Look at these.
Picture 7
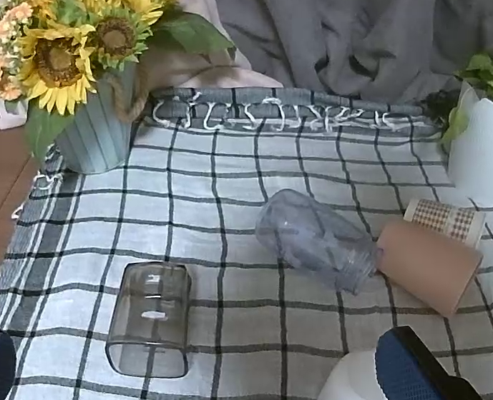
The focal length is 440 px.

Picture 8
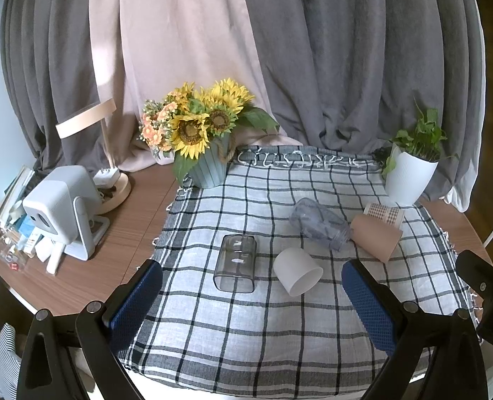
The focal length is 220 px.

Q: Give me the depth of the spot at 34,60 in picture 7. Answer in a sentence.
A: Its depth is about 15.1in.
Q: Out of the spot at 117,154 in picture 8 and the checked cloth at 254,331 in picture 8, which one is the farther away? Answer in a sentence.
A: The spot at 117,154 in picture 8 sits farther back.
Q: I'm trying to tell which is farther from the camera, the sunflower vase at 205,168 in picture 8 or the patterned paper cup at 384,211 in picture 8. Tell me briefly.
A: Looks like the sunflower vase.
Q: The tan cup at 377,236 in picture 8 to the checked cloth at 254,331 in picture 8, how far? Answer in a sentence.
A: I get 10.9in.
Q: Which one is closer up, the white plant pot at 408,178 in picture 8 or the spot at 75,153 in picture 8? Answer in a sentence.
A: The white plant pot at 408,178 in picture 8 is closer.
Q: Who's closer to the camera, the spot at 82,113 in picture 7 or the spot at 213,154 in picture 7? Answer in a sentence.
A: The spot at 82,113 in picture 7 is closer.
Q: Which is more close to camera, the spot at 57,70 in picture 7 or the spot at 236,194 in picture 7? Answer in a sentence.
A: The spot at 57,70 in picture 7 is nearer the lens.
